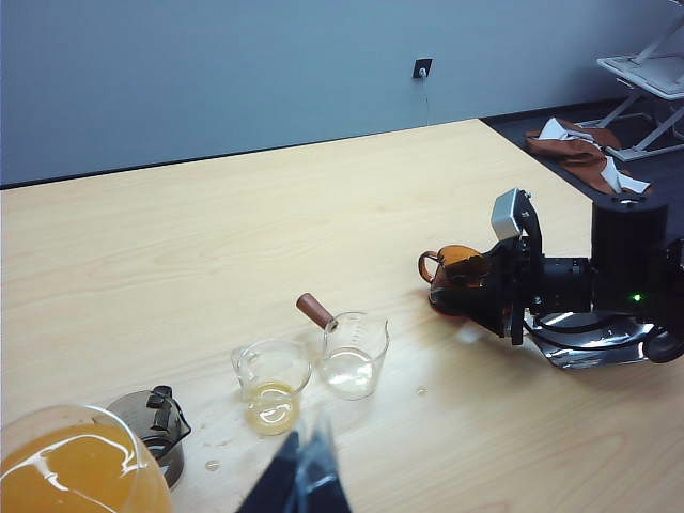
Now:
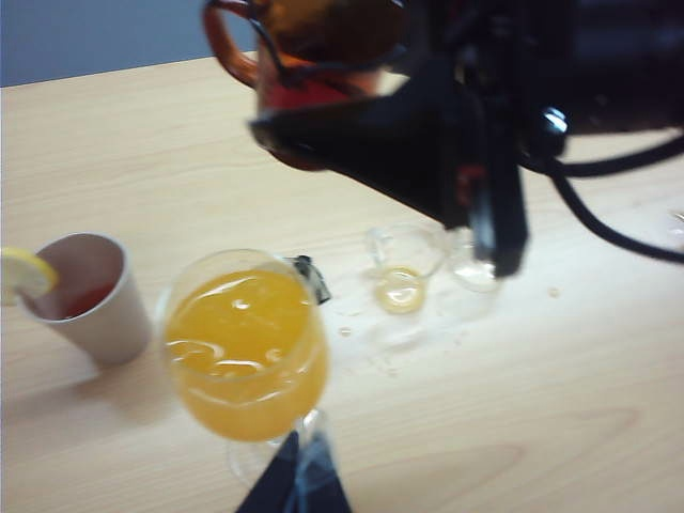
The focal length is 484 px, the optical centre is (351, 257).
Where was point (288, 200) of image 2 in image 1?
[148, 323]
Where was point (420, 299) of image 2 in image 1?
[293, 416]
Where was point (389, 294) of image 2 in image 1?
[260, 415]
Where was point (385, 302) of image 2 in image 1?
[256, 425]
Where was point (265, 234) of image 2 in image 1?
[122, 364]
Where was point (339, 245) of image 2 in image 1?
[205, 367]
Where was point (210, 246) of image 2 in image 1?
[55, 385]
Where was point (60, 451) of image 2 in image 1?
out of view
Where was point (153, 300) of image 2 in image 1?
out of view
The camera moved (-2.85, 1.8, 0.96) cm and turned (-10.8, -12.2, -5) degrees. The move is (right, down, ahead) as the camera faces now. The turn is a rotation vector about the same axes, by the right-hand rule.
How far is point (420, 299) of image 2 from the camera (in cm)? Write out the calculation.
Match in image 1: (293, 416)
Lens distortion: small
Without the rotation = (293, 416) rotated by (10.8, 12.2, 5) degrees = (388, 318)
Disparity in x = 388 − 420 = -32 px
Pixels from centre = 388 − 351 = 37 px
Depth = (focal length × move right − pixels from centre × move ahead) ÷ disparity = (484 × (-2.85) − 37 × 0.96) ÷ (-32) = (-1379.4 − 35.52) ÷ (-32) = -1414.92 ÷ (-32) = 44.2 cm
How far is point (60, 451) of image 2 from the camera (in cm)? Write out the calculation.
Match in image 1: out of view, so can't triangulate
Depth by eye ≈ 36.1 cm
